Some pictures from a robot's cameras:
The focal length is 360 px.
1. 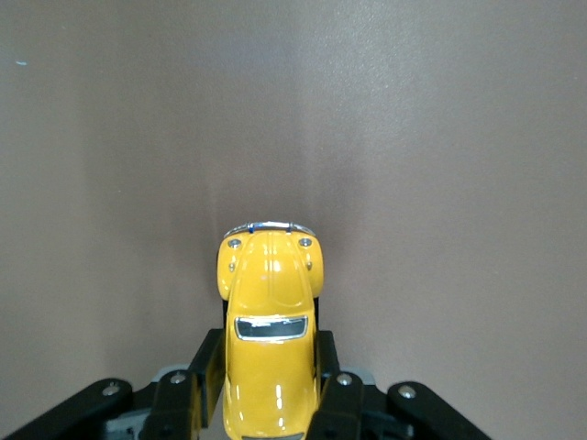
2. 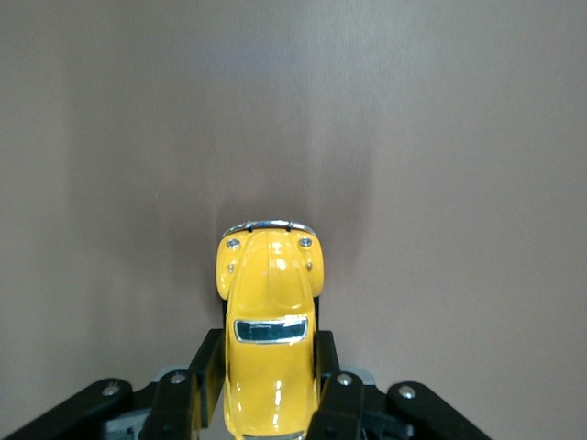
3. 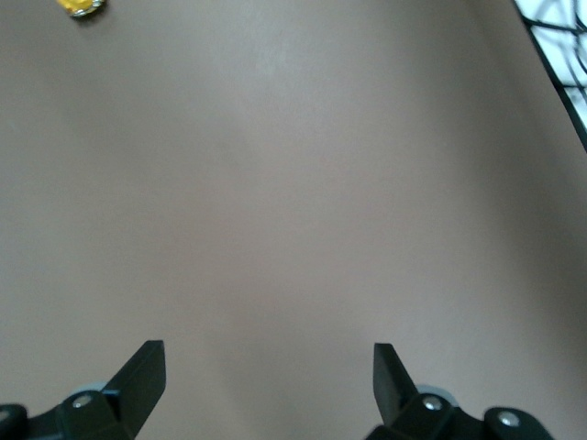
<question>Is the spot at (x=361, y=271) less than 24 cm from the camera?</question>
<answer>No</answer>
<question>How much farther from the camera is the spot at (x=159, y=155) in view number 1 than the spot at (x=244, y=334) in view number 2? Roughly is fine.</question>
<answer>4 cm</answer>
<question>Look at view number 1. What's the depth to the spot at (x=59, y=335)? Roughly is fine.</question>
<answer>19 cm</answer>
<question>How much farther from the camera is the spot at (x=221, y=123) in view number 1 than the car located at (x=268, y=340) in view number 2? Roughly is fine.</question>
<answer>4 cm</answer>
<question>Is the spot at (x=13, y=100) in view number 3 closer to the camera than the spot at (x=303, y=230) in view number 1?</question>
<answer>No</answer>
